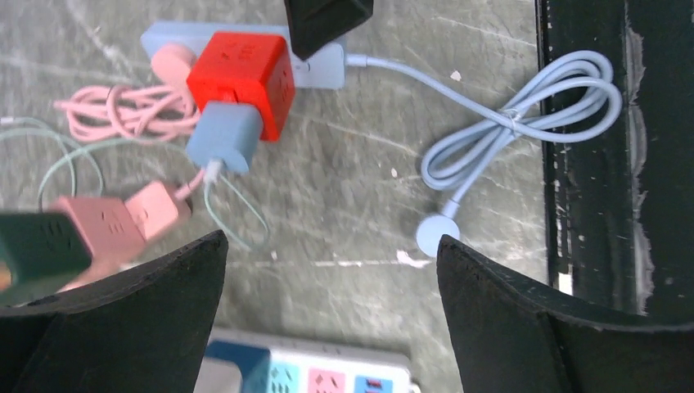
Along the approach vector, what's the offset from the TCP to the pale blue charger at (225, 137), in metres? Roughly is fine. 0.10 metres
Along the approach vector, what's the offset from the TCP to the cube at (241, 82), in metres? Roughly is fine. 0.14 metres
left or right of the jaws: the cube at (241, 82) Left
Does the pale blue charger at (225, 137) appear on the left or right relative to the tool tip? Left
